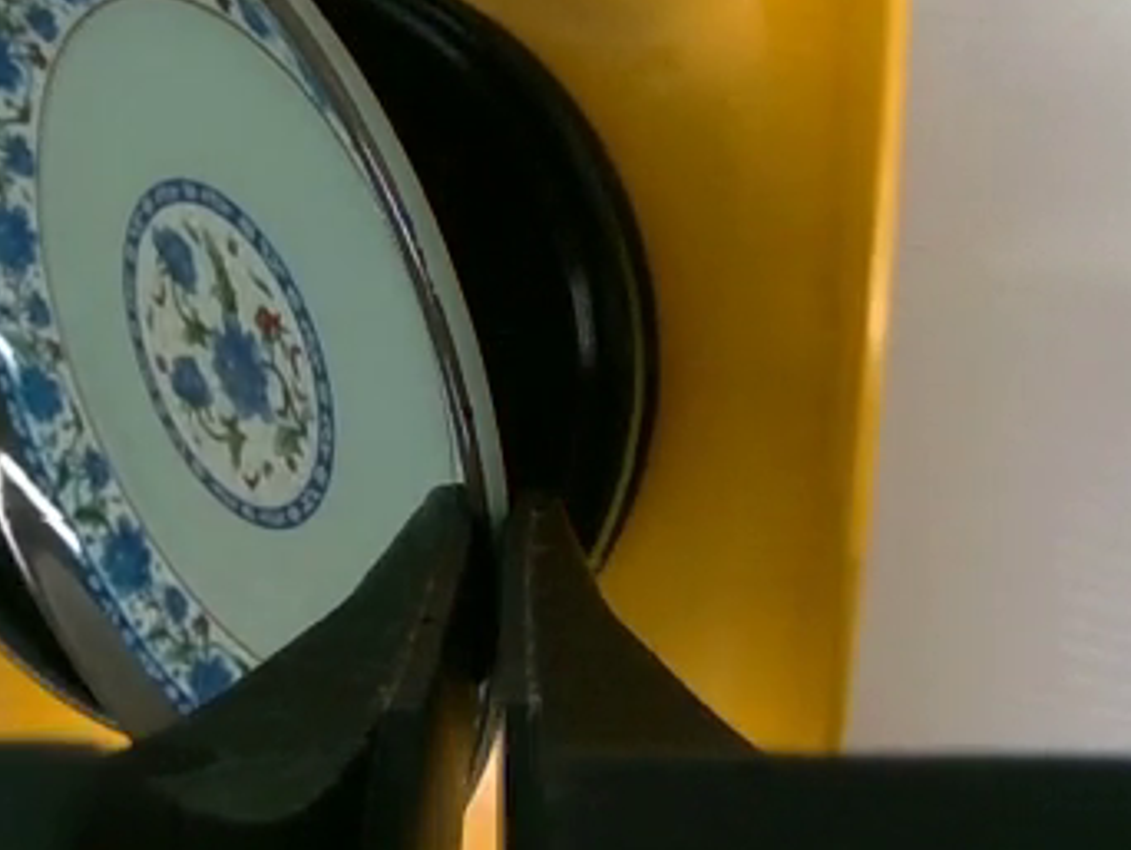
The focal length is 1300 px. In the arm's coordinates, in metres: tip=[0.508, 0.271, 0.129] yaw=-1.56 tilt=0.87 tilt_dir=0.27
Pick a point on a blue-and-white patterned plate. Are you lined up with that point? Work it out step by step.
Blue-and-white patterned plate: pixel (203, 342)
Spot straight below the gripper: (635, 449)
Gap right in the image ~ -0.054 m
Gap up in the image ~ 0.019 m
Image right, in the arm's axes = (cos(yaw), sin(yaw)) = (cos(-1.56), sin(-1.56)) = (0.011, -1.000)
Image up, in the arm's axes = (-sin(yaw), cos(yaw)) = (1.000, 0.011)
Move = gap right * image right + gap up * image up = -0.054 * (0.011, -1.000) + 0.019 * (1.000, 0.011) = (0.018, 0.054) m
New position = tip + move = (0.508, 0.271) + (0.018, 0.054) = (0.526, 0.325) m
Length of the move = sqrt(0.018**2 + 0.054**2) = 0.057 m
Lined up (within 0.02 m)? 0.057 >= 0.02, so no
